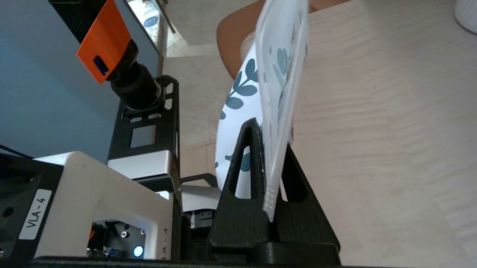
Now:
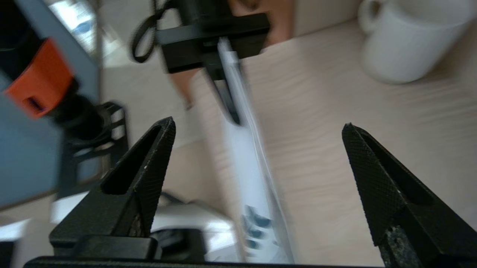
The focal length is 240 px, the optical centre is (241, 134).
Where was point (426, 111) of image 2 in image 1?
out of view
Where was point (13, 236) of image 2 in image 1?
[63, 161]
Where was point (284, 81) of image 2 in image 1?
[346, 41]
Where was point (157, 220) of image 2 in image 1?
[200, 199]
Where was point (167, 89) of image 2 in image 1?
[221, 78]
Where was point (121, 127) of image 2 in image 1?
[171, 100]
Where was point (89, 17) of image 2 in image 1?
[156, 12]
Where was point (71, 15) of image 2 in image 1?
[143, 10]
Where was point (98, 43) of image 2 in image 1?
[163, 35]
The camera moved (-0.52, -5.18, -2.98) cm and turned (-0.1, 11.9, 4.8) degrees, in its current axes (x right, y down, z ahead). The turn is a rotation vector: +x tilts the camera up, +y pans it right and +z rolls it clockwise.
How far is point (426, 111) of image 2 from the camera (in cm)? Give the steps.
In image 1: out of view, so can't triangulate
Depth by eye: about 31.7 cm
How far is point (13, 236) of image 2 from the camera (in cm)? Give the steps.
In image 1: (63, 161)
Lens distortion: small
Corrected for the turn = (63, 161) rotated by (0.1, -11.9, -4.8) degrees = (-26, 186)
Parallax in y = 186 - 236 = -50 px
Pixels from centre = 186 - 134 = 52 px
Depth = (focal length * move down - pixels from centre * move ahead) / parallax = (240 * (-5.18) - 52 * (-2.98)) / (-50) = (-1243.2 - (-154.96)) / (-50) = -1088.24 / (-50) = 21.8 cm
